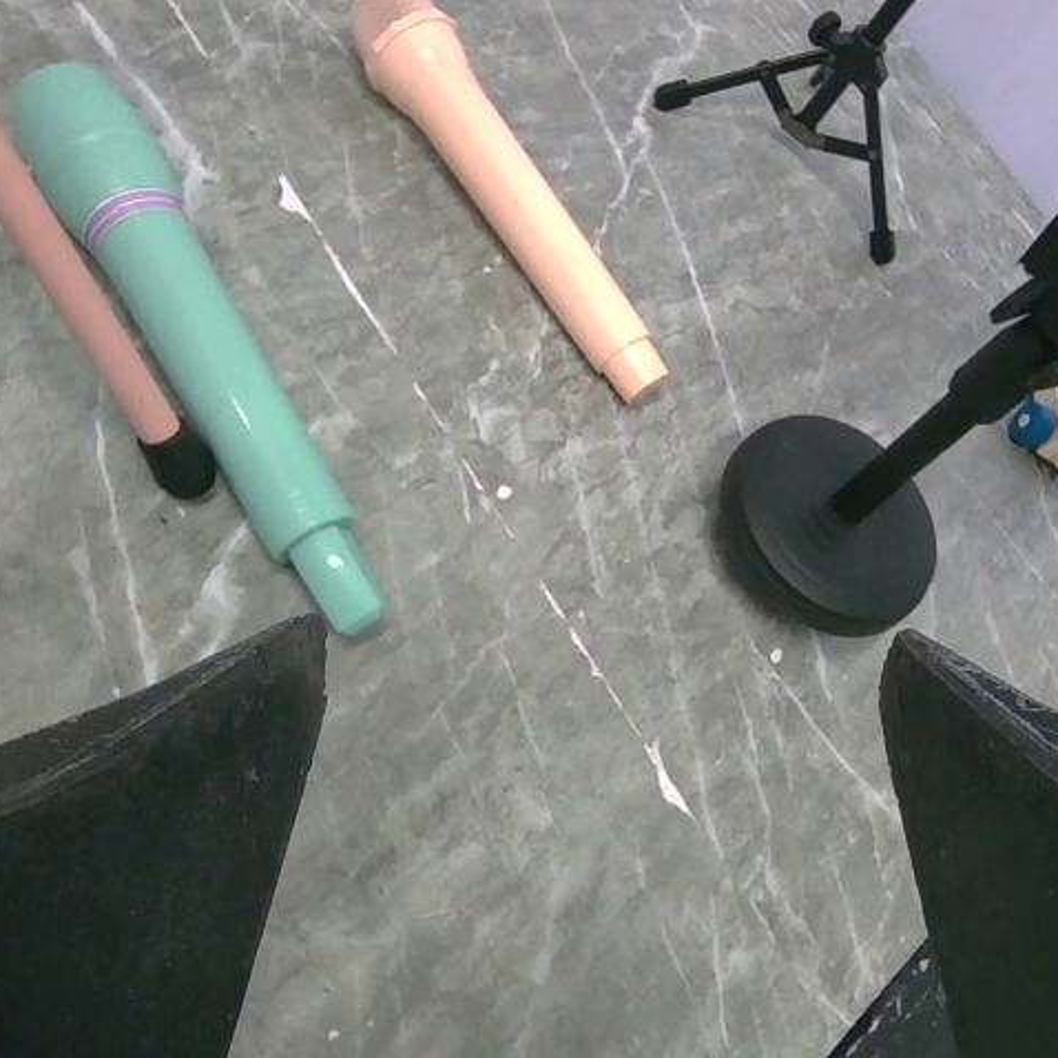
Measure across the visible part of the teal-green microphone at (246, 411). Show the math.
Actual size ~ 23.5 cm
Opposite edges: (41, 70), (375, 626)
Apparent size = sqrt((375 - 41)**2 + (626 - 70)**2) = 649 px
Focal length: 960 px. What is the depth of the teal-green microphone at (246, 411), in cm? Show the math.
Distance = focal length * actual size / apparent size = 960 * 23.5 / 649 = 34.8 cm
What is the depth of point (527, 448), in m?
0.422
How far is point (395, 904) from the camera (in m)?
0.313
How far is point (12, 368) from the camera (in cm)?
33.1
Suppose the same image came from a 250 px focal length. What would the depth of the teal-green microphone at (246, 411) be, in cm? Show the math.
Distance = focal length * actual size / apparent size = 250 * 23.5 / 649 = 9.1 cm
